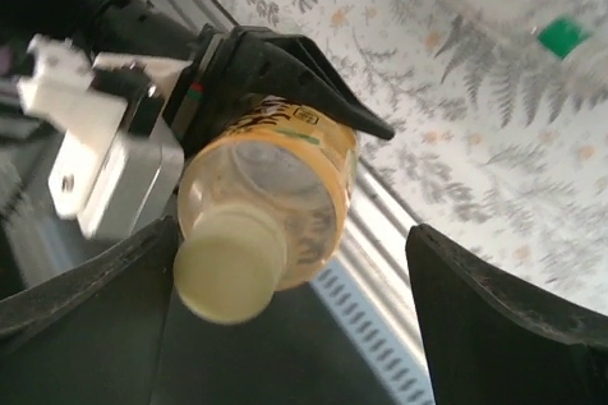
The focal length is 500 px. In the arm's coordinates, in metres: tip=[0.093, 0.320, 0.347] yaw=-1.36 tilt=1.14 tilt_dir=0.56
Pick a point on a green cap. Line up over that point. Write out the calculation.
Green cap: at (562, 35)
Going straight down, the gripper lands at: (291, 231)
Error right in the image ≈ 0.040 m
Error up in the image ≈ 0.151 m
Image right, in the arm's axes = (cos(yaw), sin(yaw)) = (cos(-1.36), sin(-1.36)) = (0.209, -0.978)
Image up, in the arm's axes = (-sin(yaw), cos(yaw)) = (0.978, 0.209)
Move = error right · image right + error up · image up = 0.040 · (0.209, -0.978) + 0.151 · (0.978, 0.209) = (0.156, -0.008) m
Target = tip + move = (0.093, 0.320) + (0.156, -0.008) = (0.249, 0.312) m
Length of the move = √(0.156² + (-0.008)²) = 0.156 m
Lined up to begin with (within 0.02 m)? 0.156 ≥ 0.02, so no
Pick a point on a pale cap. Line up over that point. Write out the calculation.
Pale cap: at (225, 271)
Going straight down, the gripper lands at: (291, 231)
Error right in the image ≈ -0.009 m
Error up in the image ≈ -0.011 m
Image right, in the arm's axes = (cos(yaw), sin(yaw)) = (cos(-1.36), sin(-1.36)) = (0.209, -0.978)
Image up, in the arm's axes = (-sin(yaw), cos(yaw)) = (0.978, 0.209)
Move = error right · image right + error up · image up = -0.009 · (0.209, -0.978) + (-0.011) · (0.978, 0.209) = (-0.013, 0.007) m
Target = tip + move = (0.093, 0.320) + (-0.013, 0.007) = (0.080, 0.327) m
Length of the move = √((-0.013)² + 0.007²) = 0.015 m
Lined up to begin with (within 0.02 m)? 0.015 < 0.02, so yes
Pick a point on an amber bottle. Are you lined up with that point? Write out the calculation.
Amber bottle: at (284, 183)
Going straight down, the gripper lands at: (291, 231)
Error right in the image ≈ -0.014 m
Error up in the image ≈ 0.016 m
Image right, in the arm's axes = (cos(yaw), sin(yaw)) = (cos(-1.36), sin(-1.36)) = (0.209, -0.978)
Image up, in the arm's axes = (-sin(yaw), cos(yaw)) = (0.978, 0.209)
Move = error right · image right + error up · image up = -0.014 · (0.209, -0.978) + 0.016 · (0.978, 0.209) = (0.013, 0.017) m
Target = tip + move = (0.093, 0.320) + (0.013, 0.017) = (0.106, 0.337) m
Length of the move = √(0.013² + 0.017²) = 0.021 m
Lined up (within 0.02 m)? 0.021 ≥ 0.02, so no
